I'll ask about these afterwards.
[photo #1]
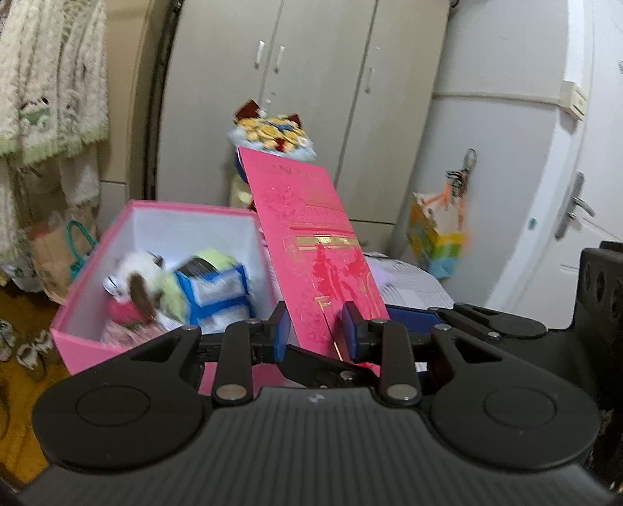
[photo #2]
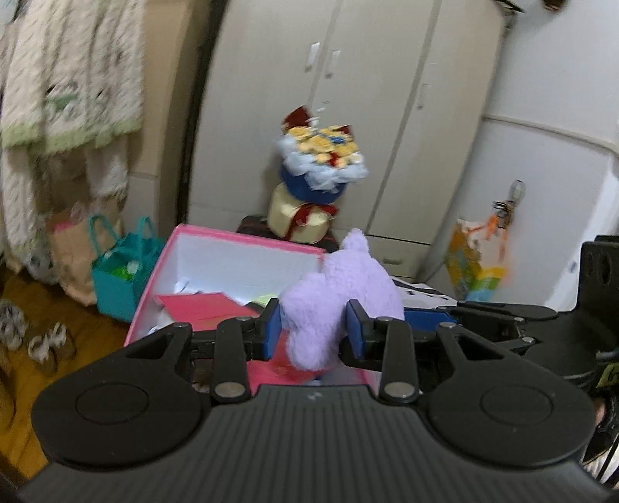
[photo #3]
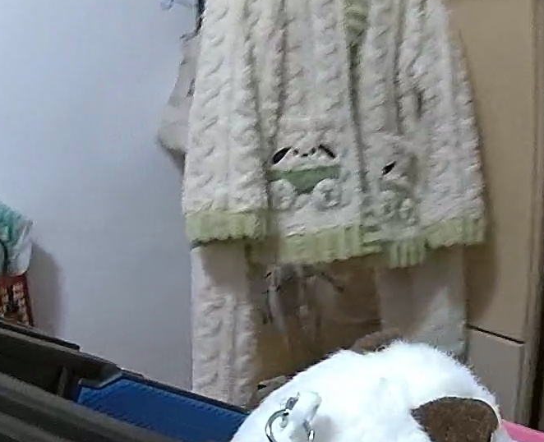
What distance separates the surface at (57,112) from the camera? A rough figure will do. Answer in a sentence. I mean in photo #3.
In camera coordinates, the surface at (57,112) has a depth of 1390 millimetres.

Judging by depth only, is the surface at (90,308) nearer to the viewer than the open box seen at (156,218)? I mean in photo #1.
Yep.

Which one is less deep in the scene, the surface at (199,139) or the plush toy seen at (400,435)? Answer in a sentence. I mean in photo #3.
Between the surface at (199,139) and the plush toy seen at (400,435), the one that comes first in depth is the plush toy seen at (400,435).

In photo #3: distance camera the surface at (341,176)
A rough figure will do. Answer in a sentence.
The surface at (341,176) has a depth from the camera of 1002 millimetres.

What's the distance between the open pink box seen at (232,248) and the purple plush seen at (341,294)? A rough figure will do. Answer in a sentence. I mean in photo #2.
distance from the open pink box seen at (232,248) to the purple plush seen at (341,294) is roughly 246 millimetres

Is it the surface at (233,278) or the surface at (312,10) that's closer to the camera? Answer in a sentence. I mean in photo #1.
Weighing the surface at (233,278) against the surface at (312,10) for camera distance, the nearer is the surface at (233,278).

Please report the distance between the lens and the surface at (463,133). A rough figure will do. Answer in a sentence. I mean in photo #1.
Measured from the camera, the surface at (463,133) is 933 millimetres away.

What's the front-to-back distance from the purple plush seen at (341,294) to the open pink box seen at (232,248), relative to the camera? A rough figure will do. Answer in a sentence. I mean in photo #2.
Subtracting the depth of the purple plush seen at (341,294) from that of the open pink box seen at (232,248) gives 212 millimetres.

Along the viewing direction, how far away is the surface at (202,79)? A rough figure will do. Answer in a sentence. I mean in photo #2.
Along the camera's viewing axis, the surface at (202,79) is 935 millimetres out.

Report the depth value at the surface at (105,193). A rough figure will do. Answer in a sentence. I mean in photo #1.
The range from the camera to the surface at (105,193) is 1022 millimetres.

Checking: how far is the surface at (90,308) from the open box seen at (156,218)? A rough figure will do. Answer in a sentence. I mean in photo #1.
Between the surface at (90,308) and the open box seen at (156,218), the distance is 205 millimetres.

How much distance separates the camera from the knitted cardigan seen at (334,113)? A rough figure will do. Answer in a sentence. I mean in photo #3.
The knitted cardigan seen at (334,113) appears at a camera distance of 999 millimetres.

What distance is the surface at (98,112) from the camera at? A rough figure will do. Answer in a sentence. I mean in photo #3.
The distance between the lens and the surface at (98,112) is 1441 millimetres.

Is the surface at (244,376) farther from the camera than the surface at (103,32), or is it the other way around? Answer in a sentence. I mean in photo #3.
Out of the surface at (244,376) and the surface at (103,32), the one further from the camera is the surface at (103,32).

